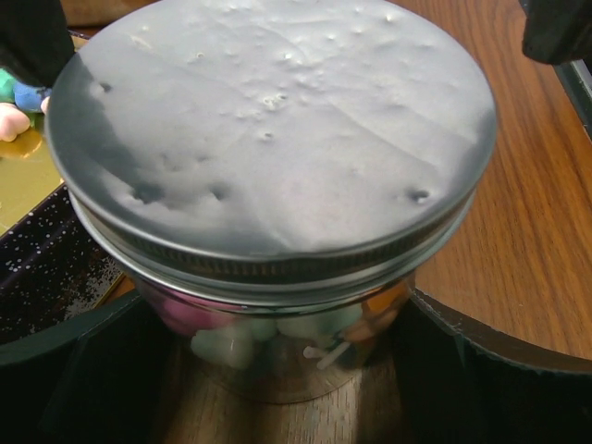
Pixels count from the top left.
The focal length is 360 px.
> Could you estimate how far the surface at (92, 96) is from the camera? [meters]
0.065 meters
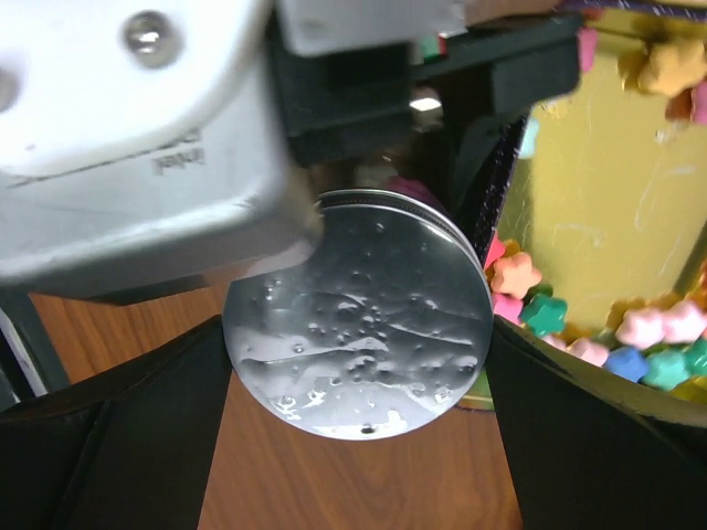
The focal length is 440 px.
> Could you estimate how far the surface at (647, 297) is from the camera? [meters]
0.236 meters
